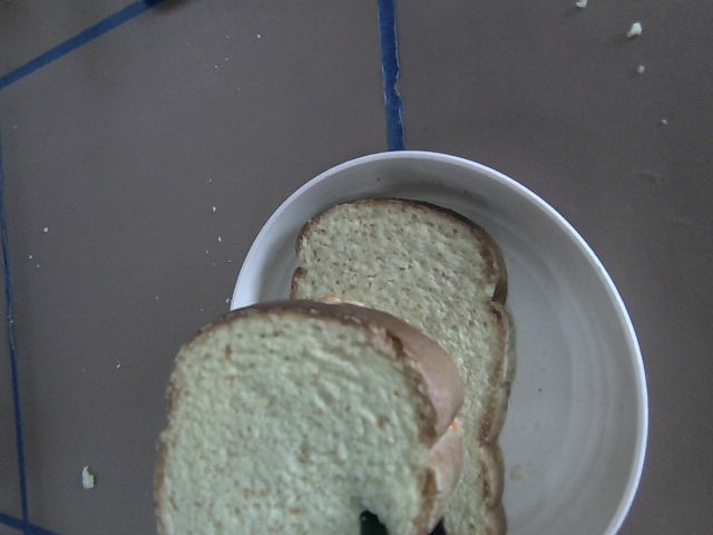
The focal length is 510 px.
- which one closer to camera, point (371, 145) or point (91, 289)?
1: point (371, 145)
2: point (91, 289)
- 1
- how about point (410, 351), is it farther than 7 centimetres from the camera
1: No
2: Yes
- 2
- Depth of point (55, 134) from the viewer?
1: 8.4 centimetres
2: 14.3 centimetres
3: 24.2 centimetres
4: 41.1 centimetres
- 4
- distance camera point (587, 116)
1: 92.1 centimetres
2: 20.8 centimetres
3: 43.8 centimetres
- 2
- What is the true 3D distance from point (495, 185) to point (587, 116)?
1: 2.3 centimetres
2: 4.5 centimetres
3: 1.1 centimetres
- 2
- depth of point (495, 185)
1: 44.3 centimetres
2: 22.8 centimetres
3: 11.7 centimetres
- 2
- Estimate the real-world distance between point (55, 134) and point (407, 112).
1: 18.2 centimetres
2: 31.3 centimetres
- 2
